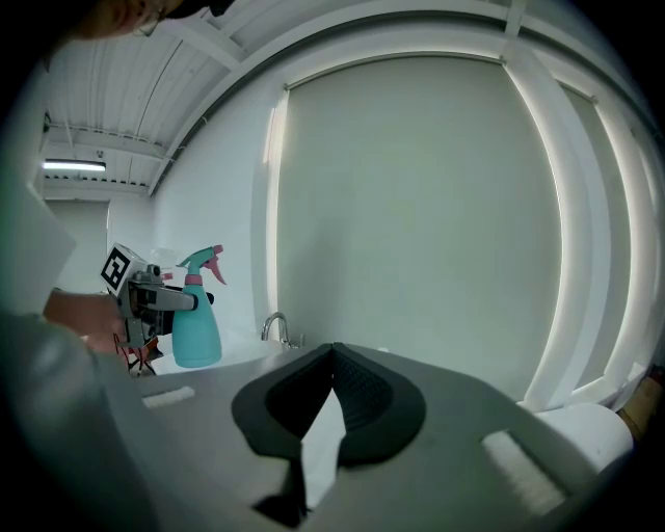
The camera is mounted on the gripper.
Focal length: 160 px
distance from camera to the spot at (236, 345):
70 cm
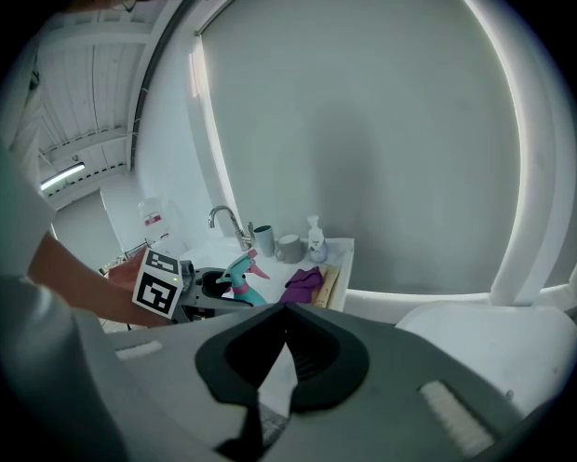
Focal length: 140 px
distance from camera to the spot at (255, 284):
49 cm
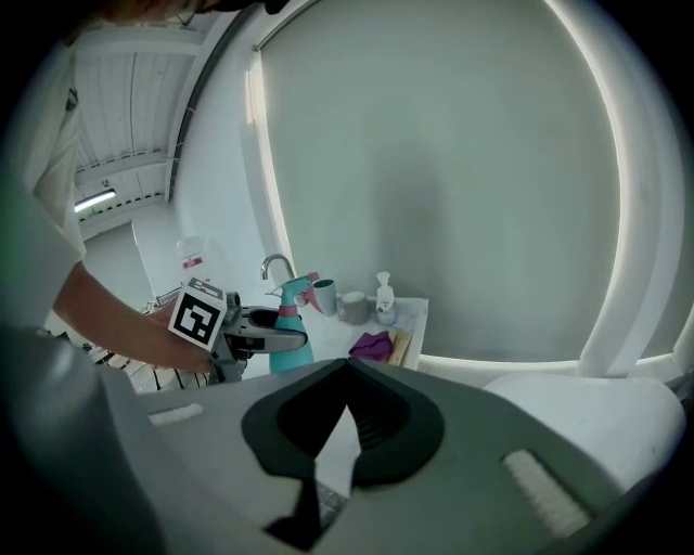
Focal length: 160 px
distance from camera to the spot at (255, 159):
69 cm
